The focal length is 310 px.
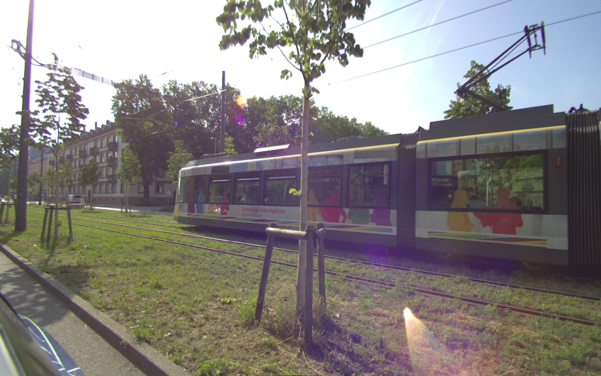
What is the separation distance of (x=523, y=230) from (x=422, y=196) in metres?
2.15

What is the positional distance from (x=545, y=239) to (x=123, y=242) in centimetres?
1195

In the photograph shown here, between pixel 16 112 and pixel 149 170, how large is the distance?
45101 mm

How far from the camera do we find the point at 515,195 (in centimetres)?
665

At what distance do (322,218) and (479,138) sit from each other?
471cm

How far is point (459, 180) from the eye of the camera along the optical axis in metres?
7.34

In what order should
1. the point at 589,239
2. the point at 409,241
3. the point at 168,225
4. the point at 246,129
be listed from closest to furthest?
the point at 589,239 → the point at 409,241 → the point at 168,225 → the point at 246,129

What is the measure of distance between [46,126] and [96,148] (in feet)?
232

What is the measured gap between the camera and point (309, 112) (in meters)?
3.38

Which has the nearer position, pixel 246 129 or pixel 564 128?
pixel 564 128

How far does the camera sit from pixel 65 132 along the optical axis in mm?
10148

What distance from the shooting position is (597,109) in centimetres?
599

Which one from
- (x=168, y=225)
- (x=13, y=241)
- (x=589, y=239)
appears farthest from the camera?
(x=168, y=225)

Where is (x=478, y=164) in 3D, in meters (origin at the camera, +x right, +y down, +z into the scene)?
(4.12, -0.48, 7.03)

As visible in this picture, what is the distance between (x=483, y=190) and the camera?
6.96 m

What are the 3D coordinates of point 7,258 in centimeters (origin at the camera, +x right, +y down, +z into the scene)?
(-684, 165, 741)

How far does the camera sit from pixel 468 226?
280 inches

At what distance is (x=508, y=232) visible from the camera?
6.56m

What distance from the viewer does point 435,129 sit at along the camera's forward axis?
795 centimetres

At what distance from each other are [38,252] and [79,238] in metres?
4.28

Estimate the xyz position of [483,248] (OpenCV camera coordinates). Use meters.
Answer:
(4.10, 1.30, 6.83)

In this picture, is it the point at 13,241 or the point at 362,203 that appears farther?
the point at 13,241

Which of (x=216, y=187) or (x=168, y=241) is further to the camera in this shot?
(x=216, y=187)
